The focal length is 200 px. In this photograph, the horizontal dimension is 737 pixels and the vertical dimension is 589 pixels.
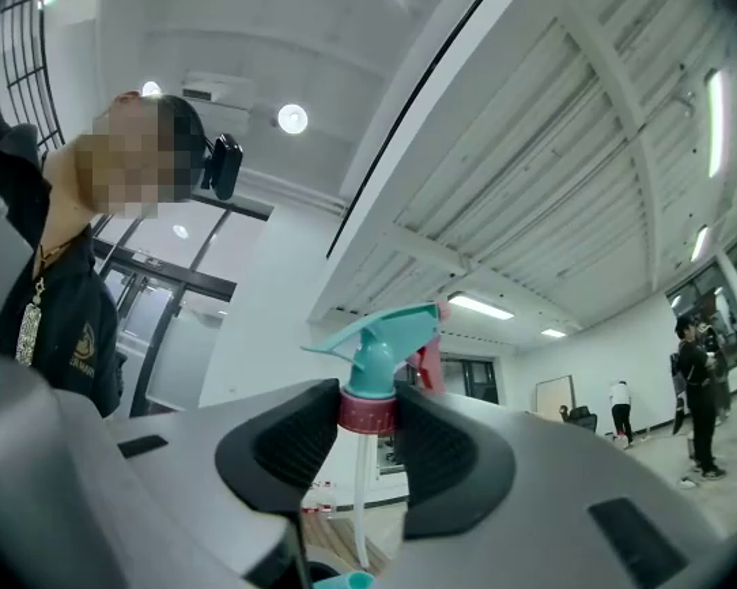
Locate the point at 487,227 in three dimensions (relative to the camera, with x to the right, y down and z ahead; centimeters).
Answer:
(110.1, -60.8, 167.9)

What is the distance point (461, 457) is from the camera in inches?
2.26

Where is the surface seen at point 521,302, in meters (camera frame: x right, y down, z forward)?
(2.181, 0.139, 2.534)

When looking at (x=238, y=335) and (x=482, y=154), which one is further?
(x=238, y=335)

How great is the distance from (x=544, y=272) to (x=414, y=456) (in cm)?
296.3

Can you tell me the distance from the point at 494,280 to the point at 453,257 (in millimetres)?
682

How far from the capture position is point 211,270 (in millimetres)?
2864

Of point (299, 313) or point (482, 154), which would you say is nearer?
point (482, 154)

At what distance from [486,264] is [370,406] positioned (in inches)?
96.26

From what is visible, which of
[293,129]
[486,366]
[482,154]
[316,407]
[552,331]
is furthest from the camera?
[486,366]

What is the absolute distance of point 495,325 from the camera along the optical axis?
343.2cm

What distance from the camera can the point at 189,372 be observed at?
7.422ft

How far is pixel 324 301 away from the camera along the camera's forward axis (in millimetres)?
2556

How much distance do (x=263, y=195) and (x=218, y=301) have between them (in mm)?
2002

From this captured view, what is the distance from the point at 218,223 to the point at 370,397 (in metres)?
4.417

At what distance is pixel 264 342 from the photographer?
2543mm

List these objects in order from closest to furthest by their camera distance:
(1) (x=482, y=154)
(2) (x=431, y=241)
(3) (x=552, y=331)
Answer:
(1) (x=482, y=154), (2) (x=431, y=241), (3) (x=552, y=331)

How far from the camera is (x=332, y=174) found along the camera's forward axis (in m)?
3.039

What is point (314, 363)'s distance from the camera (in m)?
2.717

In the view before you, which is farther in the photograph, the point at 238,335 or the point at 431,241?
the point at 238,335

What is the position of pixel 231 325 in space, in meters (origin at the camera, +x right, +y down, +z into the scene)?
(-1.819, 0.433, 2.452)

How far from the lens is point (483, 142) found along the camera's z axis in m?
1.061

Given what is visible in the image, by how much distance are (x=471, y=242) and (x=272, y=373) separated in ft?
9.115
